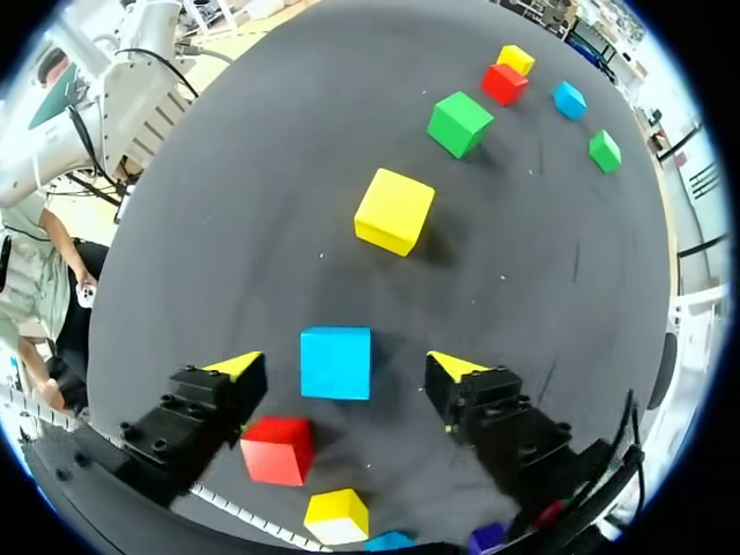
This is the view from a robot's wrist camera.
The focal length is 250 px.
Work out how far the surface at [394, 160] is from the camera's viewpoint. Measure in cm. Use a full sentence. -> Seen from the camera, the surface at [394, 160] lies at a depth of 14.2 centimeters.
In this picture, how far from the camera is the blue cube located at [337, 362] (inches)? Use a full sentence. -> In camera coordinates, the blue cube located at [337, 362] has a depth of 3.8 inches.
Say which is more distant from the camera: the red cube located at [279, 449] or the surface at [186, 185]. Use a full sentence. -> In this photo, of the red cube located at [279, 449] and the surface at [186, 185], the more distant one is the surface at [186, 185].
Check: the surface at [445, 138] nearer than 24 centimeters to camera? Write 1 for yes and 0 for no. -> 1
